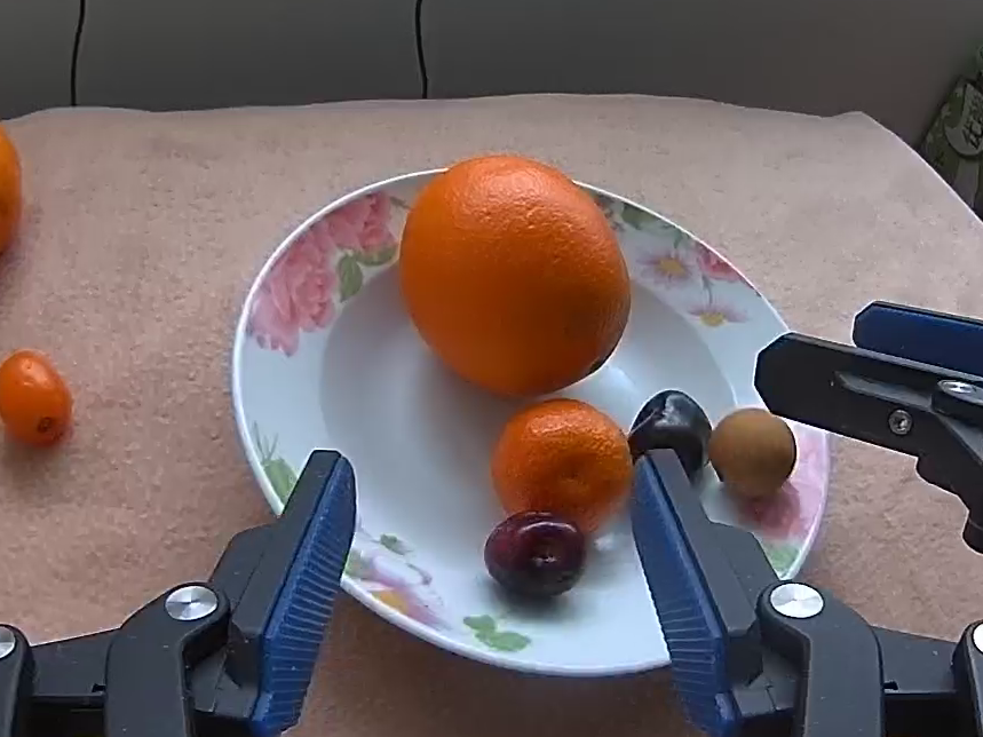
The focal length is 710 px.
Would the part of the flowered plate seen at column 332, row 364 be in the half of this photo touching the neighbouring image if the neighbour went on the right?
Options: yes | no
no
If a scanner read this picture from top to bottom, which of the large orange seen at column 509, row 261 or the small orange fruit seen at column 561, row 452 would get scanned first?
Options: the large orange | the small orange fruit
the large orange
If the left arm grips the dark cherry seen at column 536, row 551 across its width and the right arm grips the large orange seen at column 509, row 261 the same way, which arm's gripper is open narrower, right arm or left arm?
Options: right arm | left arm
left arm
